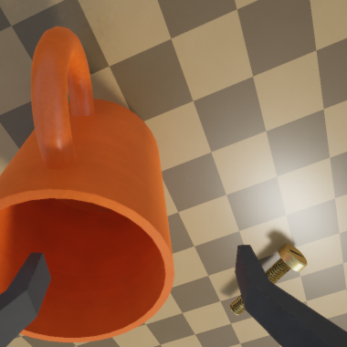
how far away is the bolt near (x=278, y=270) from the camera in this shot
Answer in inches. The depth is 8.5 inches.
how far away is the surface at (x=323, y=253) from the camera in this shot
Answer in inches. The depth is 9.0 inches.
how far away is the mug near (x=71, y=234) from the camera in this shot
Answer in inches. The depth is 6.5 inches.
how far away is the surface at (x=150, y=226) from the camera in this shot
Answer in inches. The depth is 3.7 inches.
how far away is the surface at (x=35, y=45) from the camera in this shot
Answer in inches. The depth is 5.6 inches.
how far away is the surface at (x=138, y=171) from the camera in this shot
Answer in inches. The depth is 4.5 inches.
